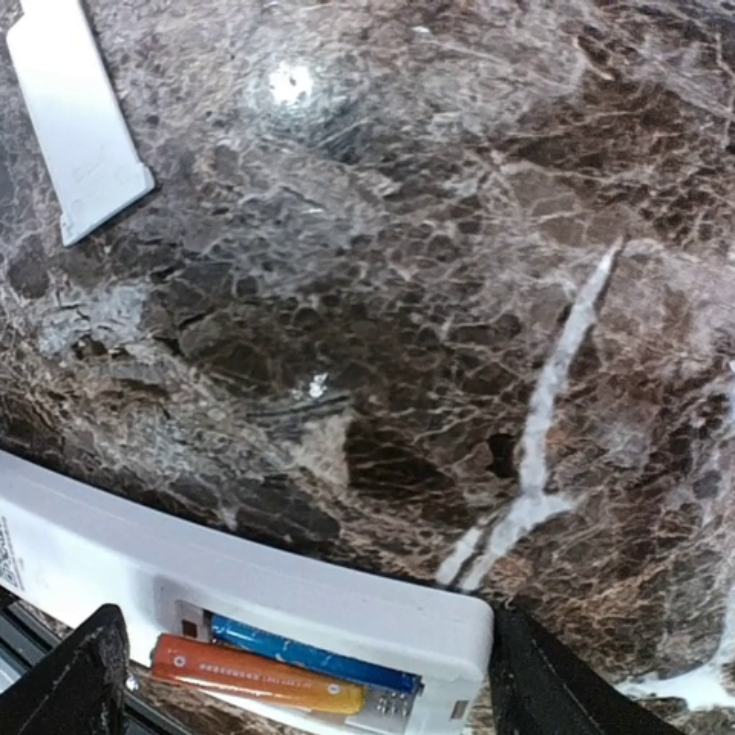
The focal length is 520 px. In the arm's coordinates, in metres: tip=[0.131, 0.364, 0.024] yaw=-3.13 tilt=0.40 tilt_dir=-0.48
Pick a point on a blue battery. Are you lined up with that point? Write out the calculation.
Blue battery: pixel (314, 656)
Spot straight below the gripper: (307, 634)
Gap right in the picture ≈ 0.003 m
Gap up in the picture ≈ -0.001 m
Picture right, in the arm's axes = (cos(yaw), sin(yaw)) = (cos(-3.13), sin(-3.13)) = (-1.000, -0.012)
Picture up, in the arm's axes = (-sin(yaw), cos(yaw)) = (0.012, -1.000)
Move = gap right × picture right + gap up × picture up = 0.003 × (-1.000, -0.012) + (-0.001) × (0.012, -1.000) = (-0.003, 0.001) m
New position = tip + move = (0.131, 0.364) + (-0.003, 0.001) = (0.128, 0.365) m
Distance to move = √((-0.003)² + 0.001²) = 0.003 m
Lined up (within 0.02 m)? 0.003 < 0.02, so yes
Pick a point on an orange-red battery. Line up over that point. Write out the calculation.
Orange-red battery: pixel (259, 676)
Spot straight below the gripper: (307, 634)
Gap right in the picture ≈ -0.007 m
Gap up in the picture ≈ -0.007 m
Picture right, in the arm's axes = (cos(yaw), sin(yaw)) = (cos(-3.13), sin(-3.13)) = (-1.000, -0.012)
Picture up, in the arm's axes = (-sin(yaw), cos(yaw)) = (0.012, -1.000)
Move = gap right × picture right + gap up × picture up = -0.007 × (-1.000, -0.012) + (-0.007) × (0.012, -1.000) = (0.007, 0.007) m
New position = tip + move = (0.131, 0.364) + (0.007, 0.007) = (0.138, 0.371) m
Distance to move = √(0.007² + 0.007²) = 0.010 m
Lined up already (within 0.02 m)? 0.010 < 0.02, so yes
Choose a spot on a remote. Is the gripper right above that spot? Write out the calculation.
Remote: pixel (137, 559)
Spot straight below the gripper: (307, 634)
Gap right in the picture ≈ -0.035 m
Gap up in the picture ≈ 0.011 m
Picture right, in the arm's axes = (cos(yaw), sin(yaw)) = (cos(-3.13), sin(-3.13)) = (-1.000, -0.012)
Picture up, in the arm's axes = (-sin(yaw), cos(yaw)) = (0.012, -1.000)
Move = gap right × picture right + gap up × picture up = -0.035 × (-1.000, -0.012) + 0.011 × (0.012, -1.000) = (0.035, -0.011) m
New position = tip + move = (0.131, 0.364) + (0.035, -0.011) = (0.166, 0.353) m
Distance to move = √(0.035² + (-0.011)²) = 0.037 m
Lined up (within 0.02 m)? 0.037 ≥ 0.02, so no
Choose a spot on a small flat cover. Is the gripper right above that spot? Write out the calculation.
Small flat cover: pixel (77, 115)
Spot straight below the gripper: (307, 634)
Gap right in the picture ≈ -0.058 m
Gap up in the picture ≈ 0.103 m
Picture right, in the arm's axes = (cos(yaw), sin(yaw)) = (cos(-3.13), sin(-3.13)) = (-1.000, -0.012)
Picture up, in the arm's axes = (-sin(yaw), cos(yaw)) = (0.012, -1.000)
Move = gap right × picture right + gap up × picture up = -0.058 × (-1.000, -0.012) + 0.103 × (0.012, -1.000) = (0.059, -0.102) m
New position = tip + move = (0.131, 0.364) + (0.059, -0.102) = (0.190, 0.262) m
Distance to move = √(0.059² + (-0.102)²) = 0.118 m
Lined up (within 0.02 m)? 0.118 ≥ 0.02, so no
